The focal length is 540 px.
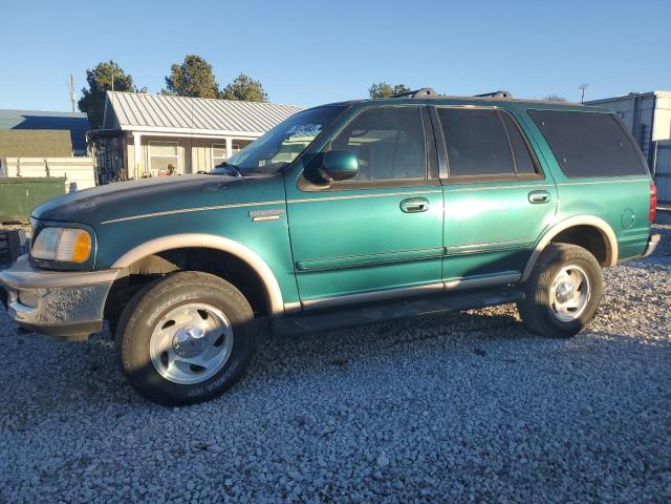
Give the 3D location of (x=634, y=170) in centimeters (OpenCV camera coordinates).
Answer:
(279, -76, 503)

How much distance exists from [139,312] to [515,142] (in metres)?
3.28

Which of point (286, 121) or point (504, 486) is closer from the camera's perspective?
point (504, 486)

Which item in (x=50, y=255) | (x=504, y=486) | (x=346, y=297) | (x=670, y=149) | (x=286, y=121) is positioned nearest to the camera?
(x=504, y=486)

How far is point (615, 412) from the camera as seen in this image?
10.9 ft

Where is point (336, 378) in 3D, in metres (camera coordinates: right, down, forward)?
(0.00, 0.91, 3.90)

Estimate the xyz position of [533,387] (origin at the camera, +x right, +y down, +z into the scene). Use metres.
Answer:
(1.35, 0.93, 3.68)

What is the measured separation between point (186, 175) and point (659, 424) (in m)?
3.63

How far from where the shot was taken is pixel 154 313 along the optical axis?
10.9 ft

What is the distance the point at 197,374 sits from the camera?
3.53 m

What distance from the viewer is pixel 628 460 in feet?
9.16

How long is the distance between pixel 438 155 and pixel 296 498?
108 inches

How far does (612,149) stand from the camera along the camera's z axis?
16.4 ft

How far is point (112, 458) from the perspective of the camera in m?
2.87

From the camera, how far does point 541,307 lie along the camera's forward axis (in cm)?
458

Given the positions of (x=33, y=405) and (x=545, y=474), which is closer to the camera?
(x=545, y=474)

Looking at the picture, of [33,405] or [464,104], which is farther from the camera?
[464,104]

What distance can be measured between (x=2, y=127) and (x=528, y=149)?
1171 inches

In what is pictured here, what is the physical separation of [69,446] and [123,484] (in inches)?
22.6

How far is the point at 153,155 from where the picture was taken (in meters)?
21.0

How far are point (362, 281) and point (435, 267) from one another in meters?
0.65

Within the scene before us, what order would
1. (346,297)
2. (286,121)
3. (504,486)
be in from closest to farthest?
(504,486) → (346,297) → (286,121)

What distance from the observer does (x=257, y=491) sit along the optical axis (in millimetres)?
2561
